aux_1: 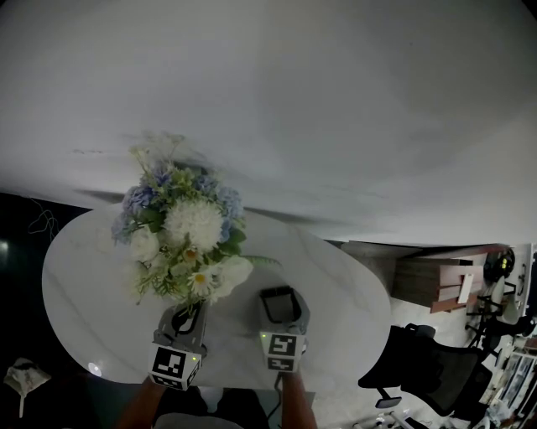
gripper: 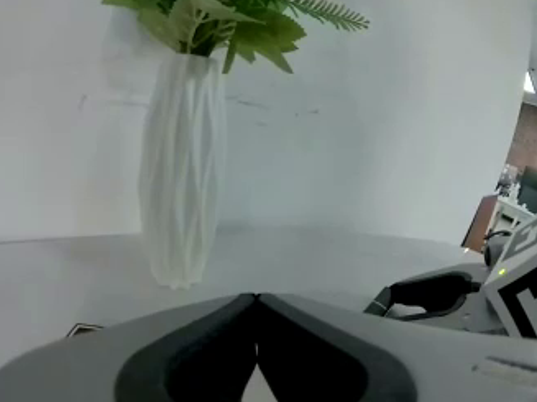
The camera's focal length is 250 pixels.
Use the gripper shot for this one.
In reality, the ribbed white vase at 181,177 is 0.06m wide.
